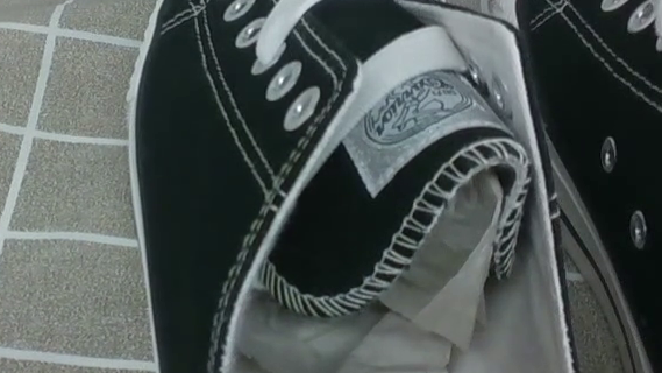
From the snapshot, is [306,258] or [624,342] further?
[624,342]

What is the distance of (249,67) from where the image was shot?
0.23m

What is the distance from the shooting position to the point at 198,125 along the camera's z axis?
9.22 inches

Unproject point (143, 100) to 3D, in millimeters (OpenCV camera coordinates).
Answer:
(-49, -23, 275)

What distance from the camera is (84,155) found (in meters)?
0.30

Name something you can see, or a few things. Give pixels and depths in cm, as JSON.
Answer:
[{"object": "shoes", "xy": [286, 149], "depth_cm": 19.6}]

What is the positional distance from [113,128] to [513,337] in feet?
0.48

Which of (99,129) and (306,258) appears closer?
(306,258)

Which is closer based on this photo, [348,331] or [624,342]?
[348,331]

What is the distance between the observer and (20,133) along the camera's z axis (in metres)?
0.30

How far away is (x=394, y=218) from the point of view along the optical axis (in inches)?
7.56

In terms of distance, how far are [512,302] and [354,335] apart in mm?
32

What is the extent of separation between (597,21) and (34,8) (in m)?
0.18

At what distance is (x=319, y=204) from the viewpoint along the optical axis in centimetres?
20.4

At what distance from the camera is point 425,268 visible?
0.20 m

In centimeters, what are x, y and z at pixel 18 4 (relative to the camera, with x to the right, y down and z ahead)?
(-10.5, -6.1, 34.5)

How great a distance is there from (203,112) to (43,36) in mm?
121

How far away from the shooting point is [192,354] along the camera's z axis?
19.1 cm
